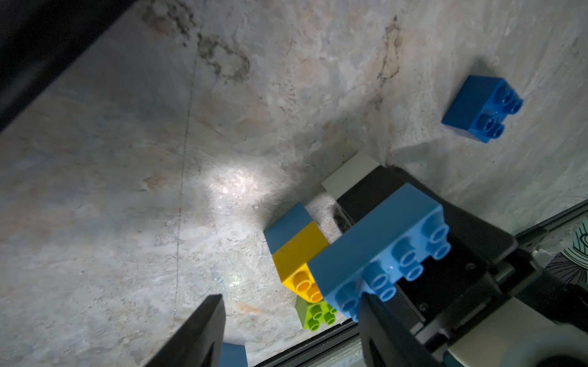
* **the blue lego brick near x=487, y=100 width estimate:** 0.035 m
* **the small light blue brick near x=297, y=218 actual length:** 0.031 m
